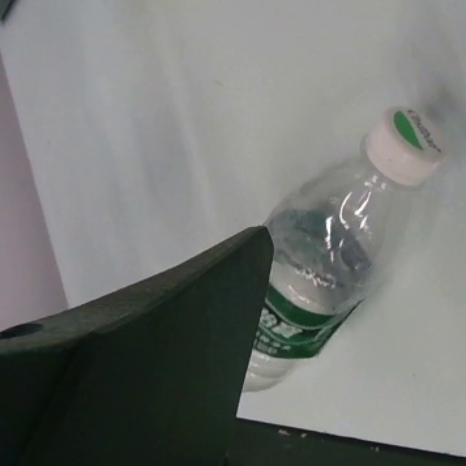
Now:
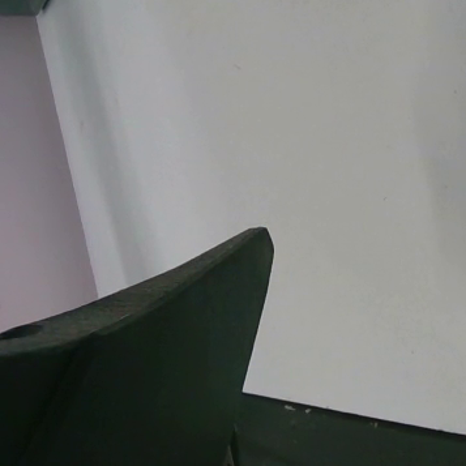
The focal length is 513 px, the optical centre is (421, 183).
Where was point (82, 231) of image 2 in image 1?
[53, 253]
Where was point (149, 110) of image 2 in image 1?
[123, 127]
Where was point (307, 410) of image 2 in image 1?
[303, 434]
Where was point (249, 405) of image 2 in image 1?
[243, 430]
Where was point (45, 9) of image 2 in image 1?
[3, 22]
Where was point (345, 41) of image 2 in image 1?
[333, 55]
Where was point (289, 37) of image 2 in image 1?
[272, 51]
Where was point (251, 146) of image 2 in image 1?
[234, 164]
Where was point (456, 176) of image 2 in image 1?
[455, 194]
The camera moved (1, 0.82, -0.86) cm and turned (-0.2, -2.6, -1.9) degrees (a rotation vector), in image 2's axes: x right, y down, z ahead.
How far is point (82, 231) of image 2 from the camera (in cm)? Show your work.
Same point in image 1: (53, 253)
Lens distortion: too large to triangulate
Estimated depth ≈ 73.3 cm
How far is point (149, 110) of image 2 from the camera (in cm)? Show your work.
Same point in image 1: (123, 127)
Lens distortion: small
With the camera's turn undone = (123, 127) rotated by (0.2, 2.6, 1.9) degrees = (155, 117)
Parallax in y = 117 − 110 = 7 px, too small to triangulate
Estimated depth ≈ 48.6 cm
